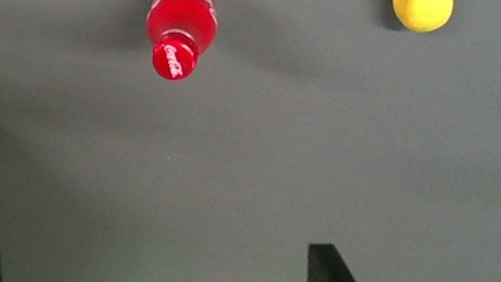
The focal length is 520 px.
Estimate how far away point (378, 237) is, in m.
0.570
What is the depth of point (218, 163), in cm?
54.6
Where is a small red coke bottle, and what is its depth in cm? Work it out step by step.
Pixel: (182, 16)
Edge pixels: (146, 26), (215, 20)
Span in pixels = √((215 - 146)² + (26 - 20)²) = 69 px
Actual span ≈ 4.9 cm
Depth = focal length × actual span / span in pixels = 520 × 4.9 / 69 = 36.9 cm
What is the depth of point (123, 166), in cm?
55.4
